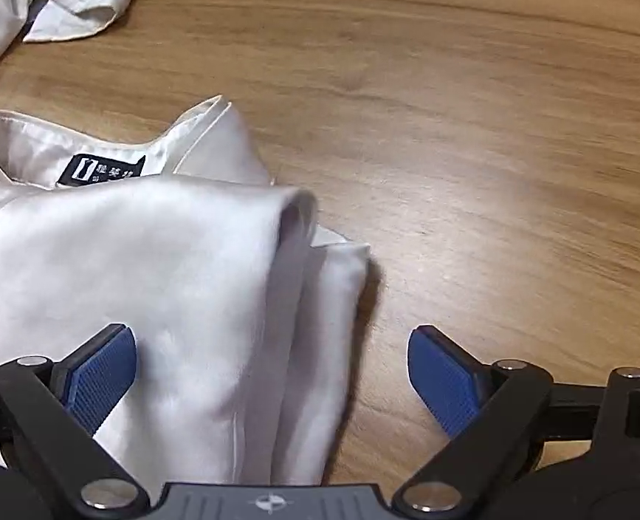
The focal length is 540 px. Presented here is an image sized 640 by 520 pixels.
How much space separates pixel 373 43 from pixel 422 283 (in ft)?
0.39

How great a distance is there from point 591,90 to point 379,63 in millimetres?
96

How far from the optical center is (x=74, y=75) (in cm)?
30.4

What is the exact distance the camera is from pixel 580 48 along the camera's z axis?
0.21 metres

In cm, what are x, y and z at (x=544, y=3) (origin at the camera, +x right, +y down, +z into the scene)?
(10.7, -11.4, 22.0)

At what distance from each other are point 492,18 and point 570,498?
22.4cm

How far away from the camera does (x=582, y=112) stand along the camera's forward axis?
0.648ft

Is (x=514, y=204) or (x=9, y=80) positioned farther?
(x=9, y=80)

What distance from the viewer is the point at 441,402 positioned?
11.2 centimetres

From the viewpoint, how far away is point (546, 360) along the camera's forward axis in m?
0.17

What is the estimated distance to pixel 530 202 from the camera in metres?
0.19

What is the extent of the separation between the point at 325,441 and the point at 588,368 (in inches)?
3.53

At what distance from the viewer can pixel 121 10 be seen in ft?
1.01

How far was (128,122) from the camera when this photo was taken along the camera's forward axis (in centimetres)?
27.0

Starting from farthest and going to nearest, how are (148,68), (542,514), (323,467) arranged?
(148,68) > (323,467) > (542,514)

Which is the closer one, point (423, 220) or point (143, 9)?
point (423, 220)

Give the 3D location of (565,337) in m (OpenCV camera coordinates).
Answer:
(0.083, 0.028, 0.172)

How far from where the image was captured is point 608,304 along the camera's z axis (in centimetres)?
17.1

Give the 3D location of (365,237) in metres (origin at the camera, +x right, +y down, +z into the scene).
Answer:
(0.017, -0.008, 0.205)

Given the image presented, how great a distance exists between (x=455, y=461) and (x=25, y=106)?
13.36 inches

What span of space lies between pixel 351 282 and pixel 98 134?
174 mm

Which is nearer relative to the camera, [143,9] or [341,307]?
[341,307]

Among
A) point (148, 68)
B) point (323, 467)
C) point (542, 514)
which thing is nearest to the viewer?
point (542, 514)
